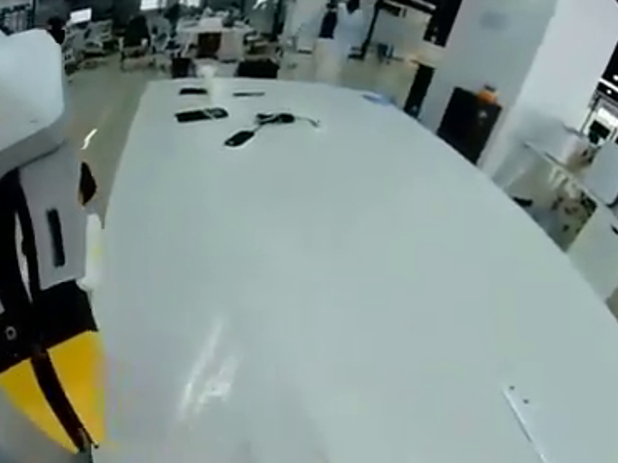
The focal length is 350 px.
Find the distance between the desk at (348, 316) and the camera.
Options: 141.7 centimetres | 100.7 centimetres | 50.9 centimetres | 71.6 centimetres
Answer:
50.9 centimetres
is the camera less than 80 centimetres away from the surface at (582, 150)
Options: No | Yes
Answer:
No
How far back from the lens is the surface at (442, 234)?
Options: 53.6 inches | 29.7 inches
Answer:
29.7 inches
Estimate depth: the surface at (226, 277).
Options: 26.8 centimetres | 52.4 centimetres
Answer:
52.4 centimetres
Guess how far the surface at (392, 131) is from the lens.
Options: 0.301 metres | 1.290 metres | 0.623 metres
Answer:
1.290 metres
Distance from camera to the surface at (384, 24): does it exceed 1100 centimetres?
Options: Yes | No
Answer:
No
